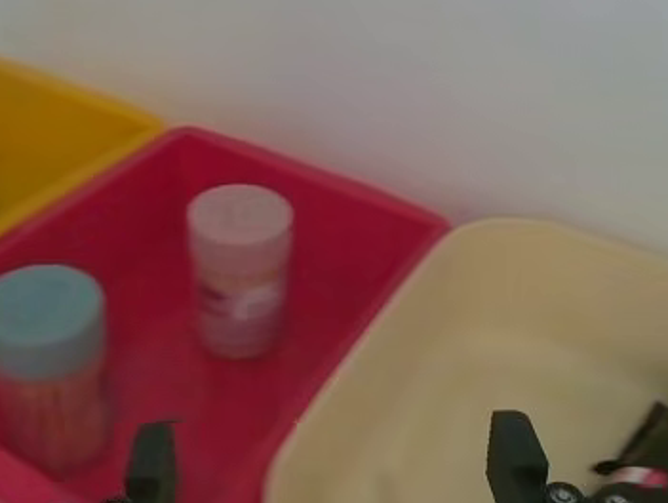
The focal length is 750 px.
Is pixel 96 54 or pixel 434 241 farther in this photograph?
pixel 96 54

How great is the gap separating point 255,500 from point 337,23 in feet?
0.841

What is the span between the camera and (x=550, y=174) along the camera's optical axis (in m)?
0.385

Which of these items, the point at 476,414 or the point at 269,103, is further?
the point at 269,103

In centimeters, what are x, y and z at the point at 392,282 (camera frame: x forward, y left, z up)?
(34.1, -2.6, -1.4)

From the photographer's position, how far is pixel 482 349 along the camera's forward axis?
1.304 ft

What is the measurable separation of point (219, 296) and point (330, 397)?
95 mm

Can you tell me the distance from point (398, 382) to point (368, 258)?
73mm

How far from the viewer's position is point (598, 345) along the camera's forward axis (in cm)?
38.7

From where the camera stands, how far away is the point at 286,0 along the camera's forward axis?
1.344 feet

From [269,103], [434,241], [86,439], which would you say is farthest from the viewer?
[269,103]

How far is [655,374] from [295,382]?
0.178 m

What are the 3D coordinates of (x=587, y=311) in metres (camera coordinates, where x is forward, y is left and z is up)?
(0.381, -0.126, -0.030)

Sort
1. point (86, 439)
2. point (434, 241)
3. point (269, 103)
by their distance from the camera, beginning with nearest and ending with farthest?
point (86, 439) < point (434, 241) < point (269, 103)

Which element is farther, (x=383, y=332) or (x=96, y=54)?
(x=96, y=54)

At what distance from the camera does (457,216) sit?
42.8 centimetres

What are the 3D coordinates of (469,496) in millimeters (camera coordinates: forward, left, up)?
(337, -60, -110)

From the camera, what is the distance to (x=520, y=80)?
14.46 inches

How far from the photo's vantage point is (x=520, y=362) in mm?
395

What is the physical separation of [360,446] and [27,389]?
0.147 meters

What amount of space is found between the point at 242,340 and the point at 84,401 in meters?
0.094

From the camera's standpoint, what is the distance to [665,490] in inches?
12.23

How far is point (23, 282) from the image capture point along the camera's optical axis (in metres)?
0.289
